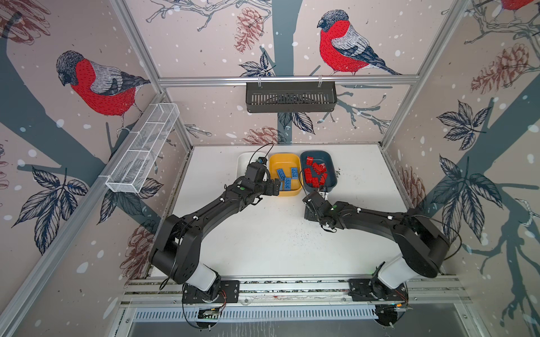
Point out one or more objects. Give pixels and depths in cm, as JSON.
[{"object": "aluminium front rail", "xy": [434, 289], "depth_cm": 75.8}, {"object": "white wire mesh basket", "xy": [129, 175], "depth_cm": 70.7}, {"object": "black wire shelf basket", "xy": [275, 97], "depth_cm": 108.1}]
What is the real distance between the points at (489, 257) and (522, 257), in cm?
9.9
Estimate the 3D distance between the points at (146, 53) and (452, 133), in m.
1.25
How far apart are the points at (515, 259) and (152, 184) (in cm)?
129.7
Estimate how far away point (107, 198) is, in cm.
68.9
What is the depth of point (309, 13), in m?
0.78
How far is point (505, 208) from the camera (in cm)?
59.1
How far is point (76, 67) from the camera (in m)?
0.59
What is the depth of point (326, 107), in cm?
93.9
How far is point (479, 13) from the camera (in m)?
0.67
